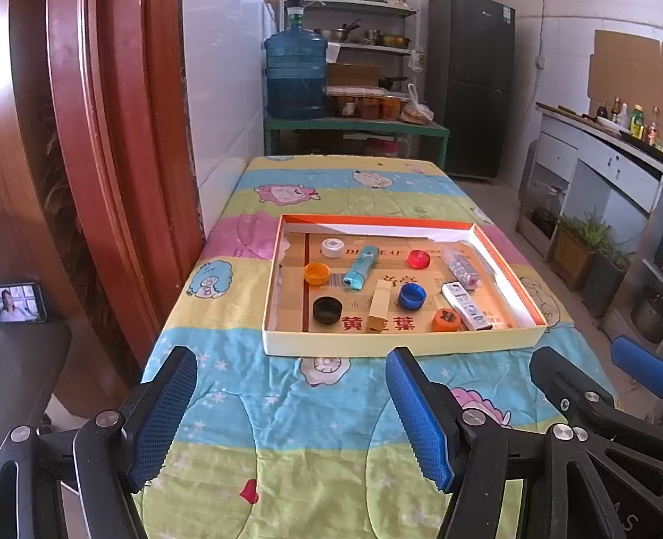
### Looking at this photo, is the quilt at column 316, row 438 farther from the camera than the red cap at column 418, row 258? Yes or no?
No.

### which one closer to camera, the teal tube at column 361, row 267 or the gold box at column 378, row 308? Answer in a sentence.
Looking at the teal tube at column 361, row 267 and the gold box at column 378, row 308, the camera sits closer to the gold box.

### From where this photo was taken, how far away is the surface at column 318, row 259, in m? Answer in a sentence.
The surface at column 318, row 259 has a depth from the camera of 0.424 m.

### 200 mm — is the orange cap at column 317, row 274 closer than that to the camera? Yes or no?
No.

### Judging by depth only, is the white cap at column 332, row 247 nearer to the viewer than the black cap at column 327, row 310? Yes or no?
No.

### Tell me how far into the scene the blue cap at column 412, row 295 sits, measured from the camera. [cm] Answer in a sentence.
The distance between the lens and the blue cap at column 412, row 295 is 36.9 cm.

